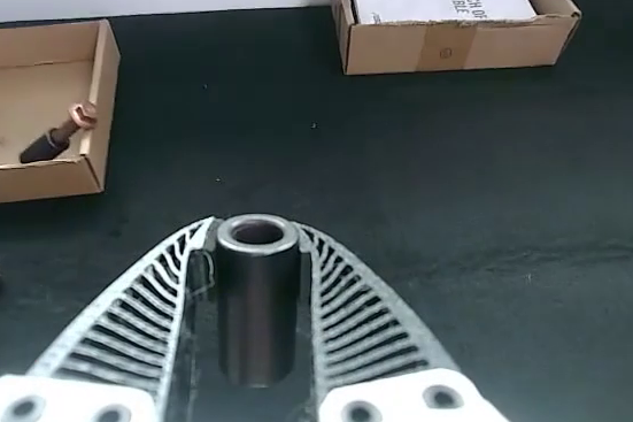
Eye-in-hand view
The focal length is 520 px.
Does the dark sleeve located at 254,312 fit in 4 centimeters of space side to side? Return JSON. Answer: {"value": true}
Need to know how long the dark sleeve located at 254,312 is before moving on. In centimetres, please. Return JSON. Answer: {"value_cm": 4.2}
